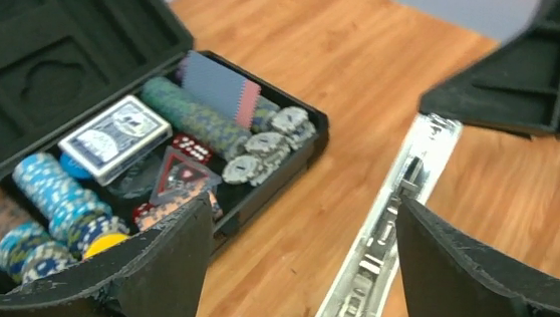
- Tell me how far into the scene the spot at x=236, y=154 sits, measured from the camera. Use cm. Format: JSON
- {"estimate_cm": 45.7}
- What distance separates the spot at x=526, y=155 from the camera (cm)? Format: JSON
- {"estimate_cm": 48.5}
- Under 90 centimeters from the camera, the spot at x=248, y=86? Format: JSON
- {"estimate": true}
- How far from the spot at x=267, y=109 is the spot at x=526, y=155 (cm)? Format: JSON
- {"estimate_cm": 30.4}
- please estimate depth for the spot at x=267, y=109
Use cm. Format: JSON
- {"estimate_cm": 47.2}
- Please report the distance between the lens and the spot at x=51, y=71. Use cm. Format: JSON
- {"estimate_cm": 49.0}
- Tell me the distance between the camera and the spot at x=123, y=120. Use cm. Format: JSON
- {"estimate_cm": 46.9}
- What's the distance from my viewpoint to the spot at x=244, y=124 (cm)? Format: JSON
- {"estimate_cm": 47.9}
